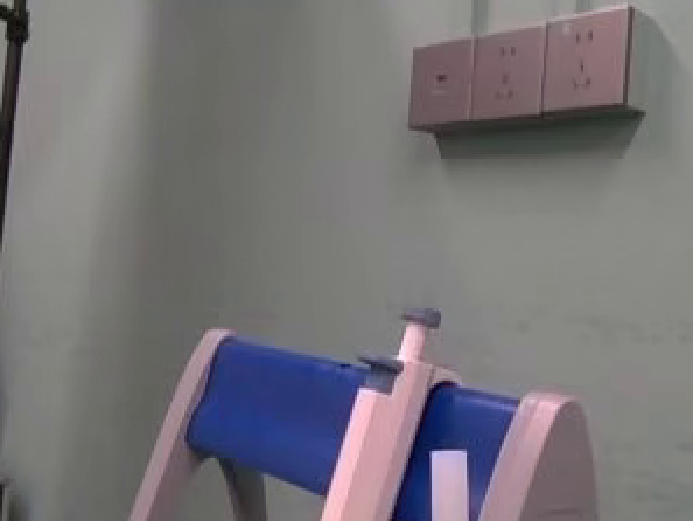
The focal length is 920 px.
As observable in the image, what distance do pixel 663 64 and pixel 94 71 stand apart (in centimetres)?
112.4

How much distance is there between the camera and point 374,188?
3.449 feet

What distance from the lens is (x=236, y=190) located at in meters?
1.264

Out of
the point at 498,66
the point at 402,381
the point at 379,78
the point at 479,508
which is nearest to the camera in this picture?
the point at 479,508

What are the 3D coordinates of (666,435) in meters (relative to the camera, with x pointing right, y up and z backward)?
(0.266, -0.146, -0.746)

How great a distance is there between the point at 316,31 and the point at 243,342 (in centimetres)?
66.9

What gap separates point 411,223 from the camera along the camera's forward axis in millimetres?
999

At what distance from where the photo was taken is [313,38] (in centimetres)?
116.0

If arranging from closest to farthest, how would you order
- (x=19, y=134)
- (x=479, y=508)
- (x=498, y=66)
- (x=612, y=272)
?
(x=479, y=508) < (x=612, y=272) < (x=498, y=66) < (x=19, y=134)

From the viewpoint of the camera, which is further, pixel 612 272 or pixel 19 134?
pixel 19 134

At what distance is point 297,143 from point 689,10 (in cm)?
53.8

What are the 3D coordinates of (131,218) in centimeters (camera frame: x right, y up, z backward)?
(-34.0, 6.6, -148.8)

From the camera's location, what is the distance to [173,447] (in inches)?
22.62

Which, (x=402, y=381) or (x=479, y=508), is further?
(x=402, y=381)

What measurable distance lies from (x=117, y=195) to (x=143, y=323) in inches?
9.17

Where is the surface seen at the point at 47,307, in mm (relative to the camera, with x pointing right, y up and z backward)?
(-545, -86, -1711)

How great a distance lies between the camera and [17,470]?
176.3cm

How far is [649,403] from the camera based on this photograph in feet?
2.495

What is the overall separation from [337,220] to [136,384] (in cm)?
52.1

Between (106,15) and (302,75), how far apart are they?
0.605 meters

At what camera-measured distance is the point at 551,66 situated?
824mm

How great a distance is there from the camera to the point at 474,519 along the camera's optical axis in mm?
386

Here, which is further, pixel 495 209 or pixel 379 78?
pixel 379 78
